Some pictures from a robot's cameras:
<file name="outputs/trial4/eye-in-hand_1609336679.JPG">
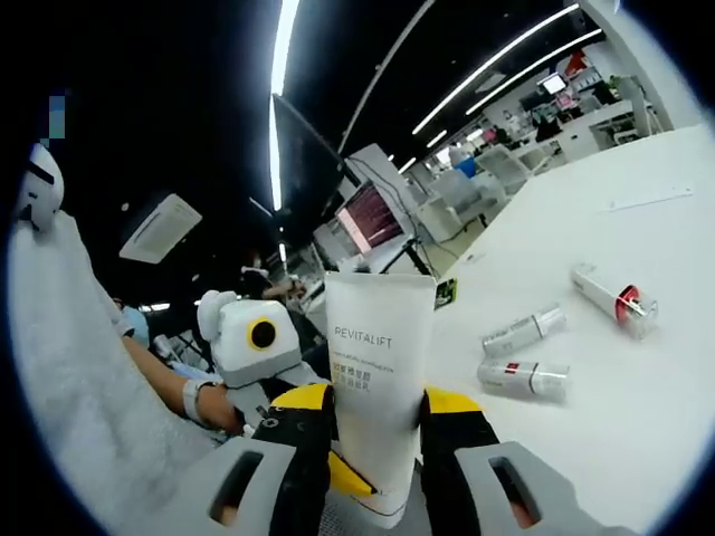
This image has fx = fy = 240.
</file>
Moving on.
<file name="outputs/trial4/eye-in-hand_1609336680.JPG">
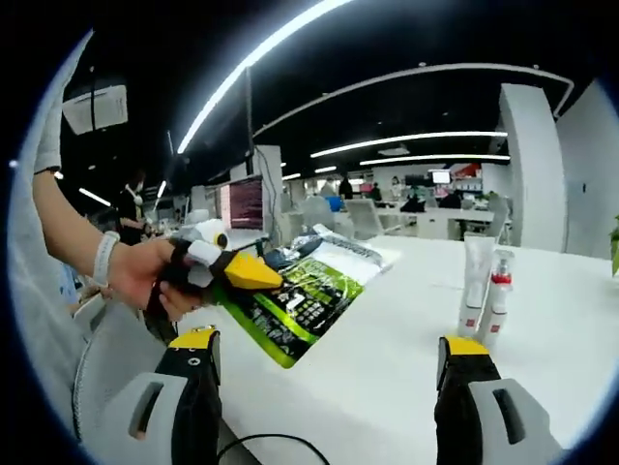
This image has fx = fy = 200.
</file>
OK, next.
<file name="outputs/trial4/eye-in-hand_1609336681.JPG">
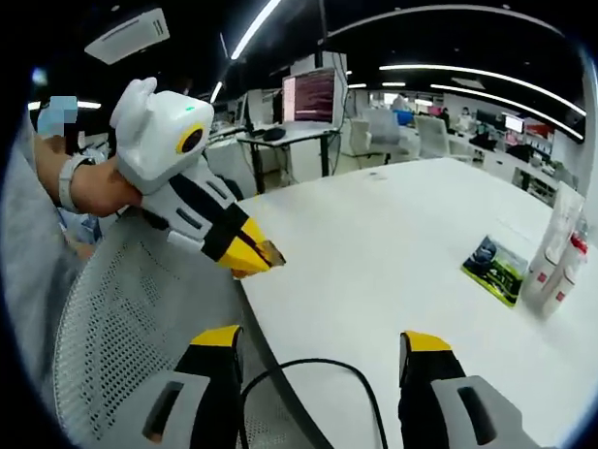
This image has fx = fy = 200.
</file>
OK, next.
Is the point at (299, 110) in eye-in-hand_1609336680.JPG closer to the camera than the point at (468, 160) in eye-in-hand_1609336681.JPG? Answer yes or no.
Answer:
no
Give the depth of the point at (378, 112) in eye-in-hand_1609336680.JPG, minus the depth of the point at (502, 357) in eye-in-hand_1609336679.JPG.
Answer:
3087 millimeters
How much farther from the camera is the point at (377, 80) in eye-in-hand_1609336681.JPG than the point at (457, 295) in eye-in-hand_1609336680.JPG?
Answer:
3887 millimeters
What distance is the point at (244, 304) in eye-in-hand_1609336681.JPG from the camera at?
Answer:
247 millimeters
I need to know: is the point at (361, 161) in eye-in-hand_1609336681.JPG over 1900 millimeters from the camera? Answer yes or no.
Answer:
yes
